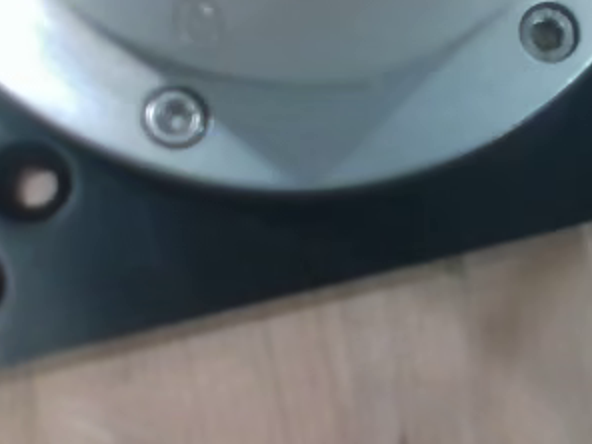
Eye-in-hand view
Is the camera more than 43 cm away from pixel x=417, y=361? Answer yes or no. No
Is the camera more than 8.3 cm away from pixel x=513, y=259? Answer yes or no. Yes
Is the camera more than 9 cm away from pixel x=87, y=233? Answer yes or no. Yes
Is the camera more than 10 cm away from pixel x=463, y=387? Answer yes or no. Yes
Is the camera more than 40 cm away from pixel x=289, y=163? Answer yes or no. No
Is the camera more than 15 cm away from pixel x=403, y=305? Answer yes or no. Yes
